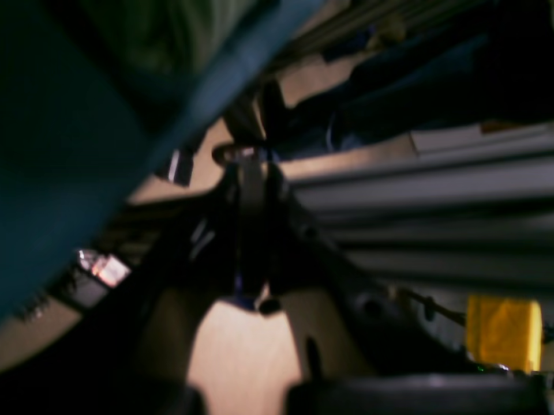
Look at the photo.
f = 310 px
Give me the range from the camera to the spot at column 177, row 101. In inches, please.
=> Approximately 6.5 inches
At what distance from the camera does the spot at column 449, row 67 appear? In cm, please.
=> Approximately 76.9 centimetres
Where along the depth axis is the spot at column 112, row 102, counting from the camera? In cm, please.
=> Approximately 14.1 centimetres
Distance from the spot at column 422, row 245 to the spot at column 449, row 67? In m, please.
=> Approximately 0.780 metres
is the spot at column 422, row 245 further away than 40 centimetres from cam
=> No
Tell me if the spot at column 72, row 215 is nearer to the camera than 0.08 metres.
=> No
